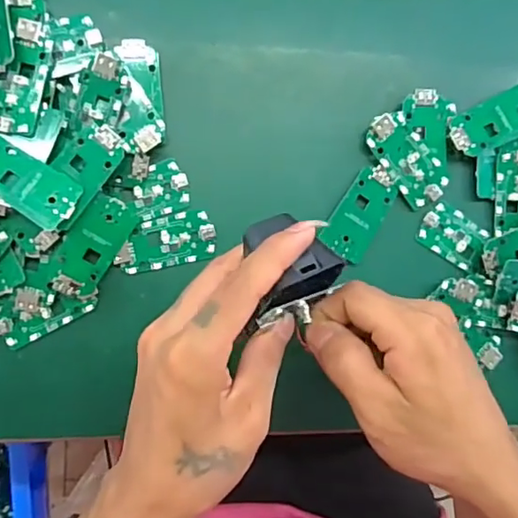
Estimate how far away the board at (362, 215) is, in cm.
35.7
